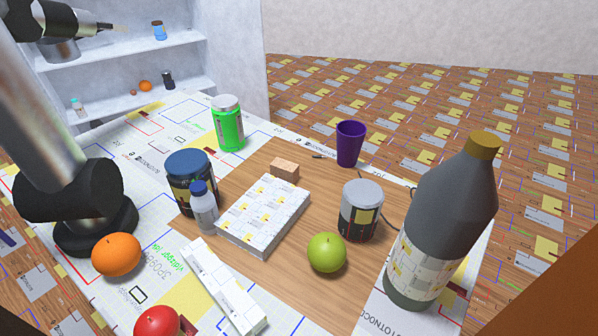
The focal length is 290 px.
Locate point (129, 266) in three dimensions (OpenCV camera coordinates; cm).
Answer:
(-28.6, 16.6, 49.2)

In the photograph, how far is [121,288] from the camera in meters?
0.497

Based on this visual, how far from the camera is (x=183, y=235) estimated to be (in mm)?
576

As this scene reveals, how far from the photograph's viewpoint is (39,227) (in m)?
0.590

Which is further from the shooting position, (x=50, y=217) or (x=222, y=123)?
(x=222, y=123)

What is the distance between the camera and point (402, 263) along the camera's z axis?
41.7cm

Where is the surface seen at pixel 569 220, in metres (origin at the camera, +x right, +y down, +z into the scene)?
(1.451, 0.281, 1.564)

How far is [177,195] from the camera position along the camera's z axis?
56.2cm

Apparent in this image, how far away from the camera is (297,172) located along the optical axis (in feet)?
2.235

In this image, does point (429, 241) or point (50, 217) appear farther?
point (50, 217)

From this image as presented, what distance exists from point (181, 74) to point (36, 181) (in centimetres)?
184.1

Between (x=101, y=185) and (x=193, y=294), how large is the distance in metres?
0.243

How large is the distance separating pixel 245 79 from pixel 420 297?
168.9 cm

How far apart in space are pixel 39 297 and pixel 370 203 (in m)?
1.526

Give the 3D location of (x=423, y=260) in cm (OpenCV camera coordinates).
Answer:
(16.2, 12.1, 38.1)

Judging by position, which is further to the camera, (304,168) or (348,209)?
(304,168)

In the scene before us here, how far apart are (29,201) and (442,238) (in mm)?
607

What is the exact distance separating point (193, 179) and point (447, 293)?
19.11 inches

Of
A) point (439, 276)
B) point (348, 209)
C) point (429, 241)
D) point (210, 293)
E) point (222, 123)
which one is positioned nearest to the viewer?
point (429, 241)

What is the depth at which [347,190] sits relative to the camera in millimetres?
518

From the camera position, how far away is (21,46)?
4.573ft

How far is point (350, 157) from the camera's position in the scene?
27.44 inches

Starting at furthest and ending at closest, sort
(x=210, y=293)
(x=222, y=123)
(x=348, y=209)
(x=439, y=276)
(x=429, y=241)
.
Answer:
(x=222, y=123)
(x=348, y=209)
(x=210, y=293)
(x=439, y=276)
(x=429, y=241)
